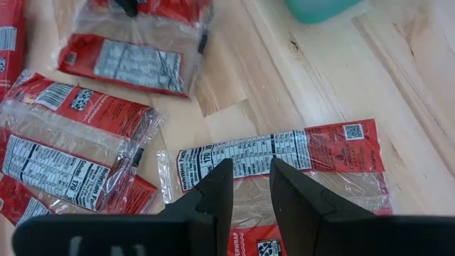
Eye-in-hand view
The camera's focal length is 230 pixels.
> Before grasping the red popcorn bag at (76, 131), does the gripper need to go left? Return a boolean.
True
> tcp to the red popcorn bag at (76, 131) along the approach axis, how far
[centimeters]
Roughly 9 cm
